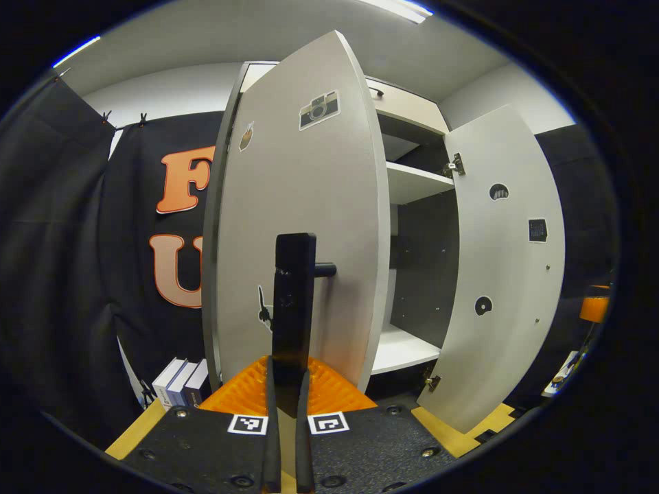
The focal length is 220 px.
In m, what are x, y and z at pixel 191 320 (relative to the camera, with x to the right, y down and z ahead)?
(-0.231, 0.147, 0.304)

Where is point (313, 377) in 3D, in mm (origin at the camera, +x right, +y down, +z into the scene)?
(-5, 74, 93)

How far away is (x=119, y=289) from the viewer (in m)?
0.25

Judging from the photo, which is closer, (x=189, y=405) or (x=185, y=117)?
(x=189, y=405)

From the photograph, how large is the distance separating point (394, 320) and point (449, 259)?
143 millimetres

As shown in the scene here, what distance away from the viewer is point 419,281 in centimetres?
26.0

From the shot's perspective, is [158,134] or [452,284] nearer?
[452,284]

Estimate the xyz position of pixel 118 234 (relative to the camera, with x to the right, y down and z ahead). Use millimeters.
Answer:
(-372, -28, 256)

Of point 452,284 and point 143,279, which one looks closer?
point 452,284

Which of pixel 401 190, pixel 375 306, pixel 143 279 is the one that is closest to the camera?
pixel 375 306

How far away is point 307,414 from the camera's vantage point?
6.6 cm

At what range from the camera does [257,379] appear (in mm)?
88

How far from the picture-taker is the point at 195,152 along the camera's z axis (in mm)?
308

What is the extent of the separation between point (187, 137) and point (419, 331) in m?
0.53

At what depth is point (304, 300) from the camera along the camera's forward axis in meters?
0.09

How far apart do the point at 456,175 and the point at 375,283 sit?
0.18 meters

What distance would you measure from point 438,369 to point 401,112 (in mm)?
303

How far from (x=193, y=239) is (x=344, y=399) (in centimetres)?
33.4

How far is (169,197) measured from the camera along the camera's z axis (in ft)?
0.96

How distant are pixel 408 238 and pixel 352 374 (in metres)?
0.23

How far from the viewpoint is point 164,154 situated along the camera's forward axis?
0.29m

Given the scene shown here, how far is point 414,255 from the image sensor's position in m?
0.27

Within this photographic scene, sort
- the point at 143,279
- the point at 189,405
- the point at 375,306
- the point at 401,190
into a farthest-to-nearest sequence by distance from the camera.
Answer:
the point at 143,279, the point at 401,190, the point at 189,405, the point at 375,306
